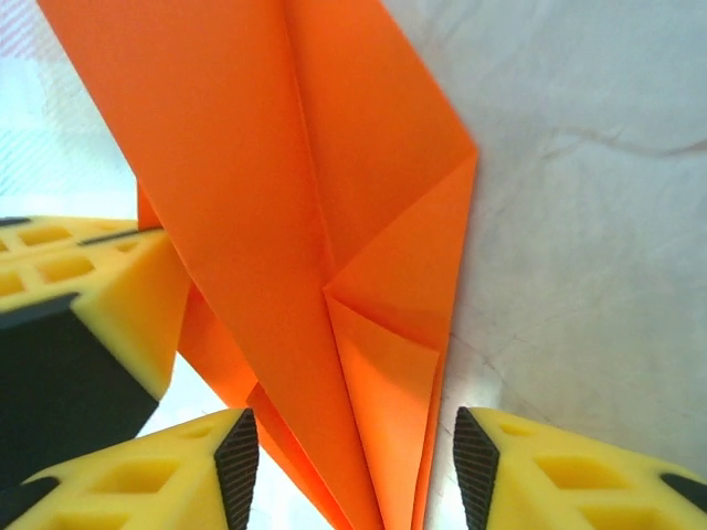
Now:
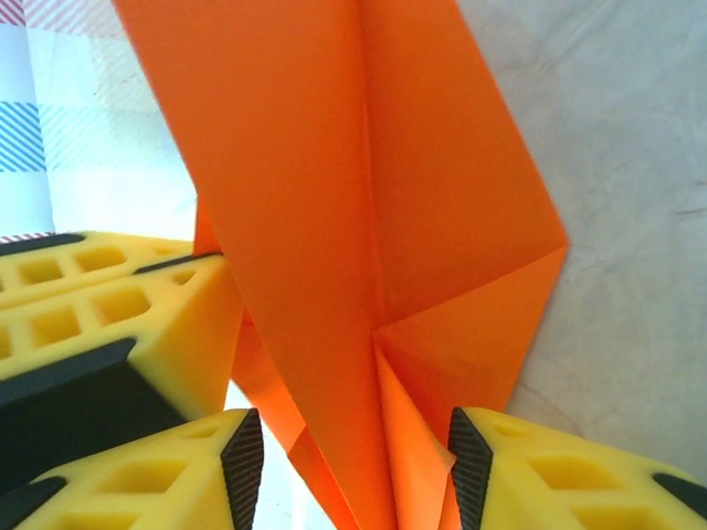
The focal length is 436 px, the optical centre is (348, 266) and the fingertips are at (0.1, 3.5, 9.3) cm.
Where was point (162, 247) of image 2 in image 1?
[107, 225]
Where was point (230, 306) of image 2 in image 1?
[175, 277]
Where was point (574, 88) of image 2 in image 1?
[460, 60]
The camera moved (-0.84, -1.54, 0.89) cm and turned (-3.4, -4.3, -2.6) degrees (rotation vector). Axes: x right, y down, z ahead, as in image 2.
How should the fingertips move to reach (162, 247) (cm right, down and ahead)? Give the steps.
Match in image 1: (107, 225)
Lens distortion: small
With the camera's turn undone = (107, 225) rotated by (3.4, 4.3, 2.6) degrees = (149, 191)
Parallax in y = 191 - 247 = -56 px
Pixels from centre = 191 - 266 = -75 px
Depth = (focal length * move down - pixels from centre * move ahead) / parallax = (436 * (-1.54) - (-75) * 0.89) / (-56) = (-671.44 - (-66.75)) / (-56) = -604.69 / (-56) = 10.8 cm
Right of the camera = (x - centre x) * depth / focal length = (162 - 348) * 10.8 / 436 = -4.6 cm
Down from the camera = (y - centre y) * depth / focal length = (247 - 266) * 10.8 / 436 = -0.5 cm
Offset = (right, down, depth) - fingertips = (-4.6, -0.5, 10.8) - (0.1, 3.5, 9.3) = (-4.7, -4.0, 1.5) cm
If I closed now, would that point be between the fingertips? no
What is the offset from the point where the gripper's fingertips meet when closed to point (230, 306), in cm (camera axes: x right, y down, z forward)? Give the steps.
Match in image 1: (175, 277)
Lens distortion: small
With the camera's turn undone = (175, 277) rotated by (3.4, 4.3, 2.6) degrees = (212, 244)
Parallax in y = 244 - 306 = -62 px
Pixels from centre = 244 - 266 = -22 px
Depth = (focal length * move down - pixels from centre * move ahead) / parallax = (436 * (-1.54) - (-22) * 0.89) / (-62) = (-671.44 - (-19.58)) / (-62) = -651.86 / (-62) = 10.5 cm
Right of the camera = (x - centre x) * depth / focal length = (230 - 348) * 10.5 / 436 = -2.8 cm
Down from the camera = (y - centre y) * depth / focal length = (306 - 266) * 10.5 / 436 = 1.0 cm
Offset = (right, down, depth) - fingertips = (-2.8, 1.0, 10.5) - (0.1, 3.5, 9.3) = (-2.9, -2.5, 1.2) cm
If I closed now, would that point be between the fingertips? no
